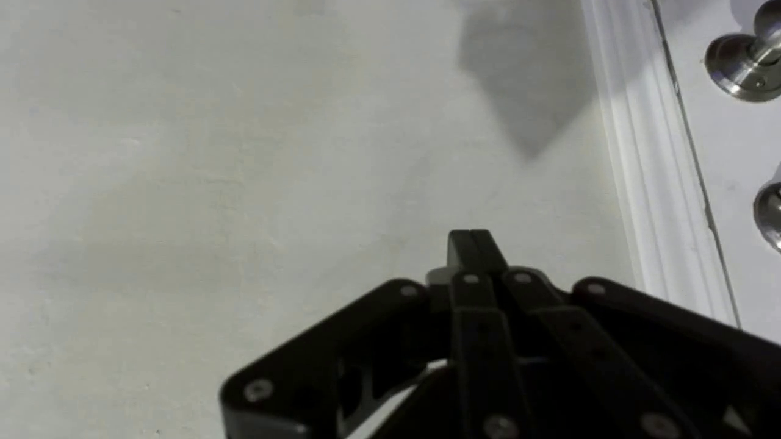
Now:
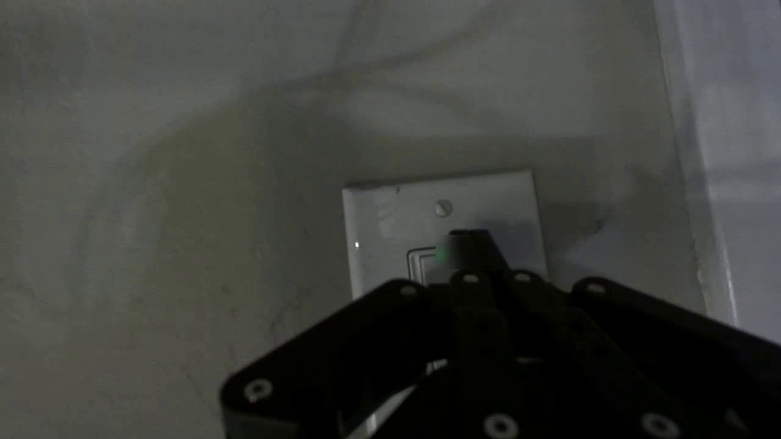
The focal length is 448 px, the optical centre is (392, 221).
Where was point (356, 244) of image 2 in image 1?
hidden
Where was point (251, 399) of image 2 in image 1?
on the gripper
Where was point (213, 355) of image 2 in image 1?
out of view
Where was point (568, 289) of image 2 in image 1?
on the gripper
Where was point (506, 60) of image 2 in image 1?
hidden
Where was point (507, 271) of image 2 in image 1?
on the gripper
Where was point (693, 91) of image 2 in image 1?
hidden
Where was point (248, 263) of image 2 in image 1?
hidden
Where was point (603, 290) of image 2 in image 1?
on the gripper
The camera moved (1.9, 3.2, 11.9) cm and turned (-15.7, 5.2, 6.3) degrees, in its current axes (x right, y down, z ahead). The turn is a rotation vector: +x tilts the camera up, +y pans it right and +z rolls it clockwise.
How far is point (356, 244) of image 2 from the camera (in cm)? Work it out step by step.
Match in image 1: hidden, so can't triangulate
Estimated depth: about 18.5 cm
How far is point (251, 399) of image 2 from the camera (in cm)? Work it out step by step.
Match in image 1: it moves with the camera, so can't triangulate
Estimated depth: about 8.5 cm
